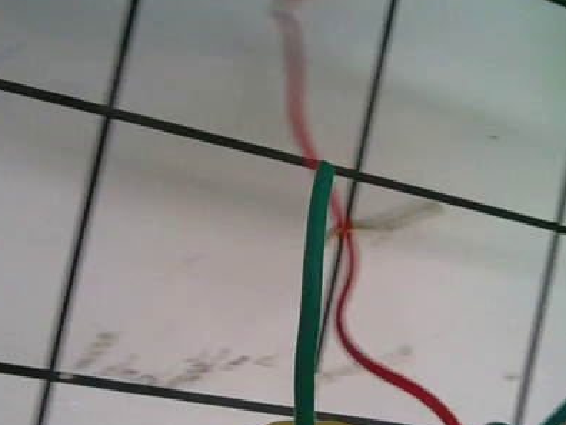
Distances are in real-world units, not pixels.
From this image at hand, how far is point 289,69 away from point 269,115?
0.02 m

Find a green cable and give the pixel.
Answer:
[312, 311]

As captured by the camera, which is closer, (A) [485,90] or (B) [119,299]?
(B) [119,299]

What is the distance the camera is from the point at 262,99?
0.23 metres

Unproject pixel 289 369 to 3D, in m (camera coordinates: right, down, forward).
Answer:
(0.003, 0.064, 0.226)

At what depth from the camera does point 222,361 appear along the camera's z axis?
0.22 metres

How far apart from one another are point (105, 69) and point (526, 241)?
7.51 inches

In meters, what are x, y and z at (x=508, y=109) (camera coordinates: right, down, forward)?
(0.099, -0.045, 0.249)

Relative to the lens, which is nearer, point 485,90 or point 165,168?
point 165,168

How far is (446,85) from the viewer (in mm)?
243

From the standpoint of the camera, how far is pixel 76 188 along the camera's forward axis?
212 mm

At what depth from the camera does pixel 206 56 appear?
22.2 centimetres

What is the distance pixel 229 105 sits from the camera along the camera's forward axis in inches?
8.82

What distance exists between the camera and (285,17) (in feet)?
0.75

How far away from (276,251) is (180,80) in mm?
75

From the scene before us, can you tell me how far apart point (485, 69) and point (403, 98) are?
41mm

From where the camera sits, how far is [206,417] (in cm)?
21.9

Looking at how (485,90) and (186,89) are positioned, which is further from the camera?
(485,90)
